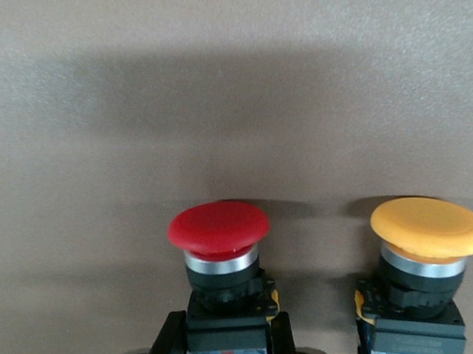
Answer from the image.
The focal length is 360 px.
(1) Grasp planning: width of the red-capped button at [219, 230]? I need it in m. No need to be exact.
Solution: Around 0.04 meters, I'd say.
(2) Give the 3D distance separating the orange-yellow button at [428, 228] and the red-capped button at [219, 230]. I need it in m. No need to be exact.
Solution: Close to 0.07 meters.
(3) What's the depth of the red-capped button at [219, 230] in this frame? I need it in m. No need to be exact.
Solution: It's 0.13 meters away.
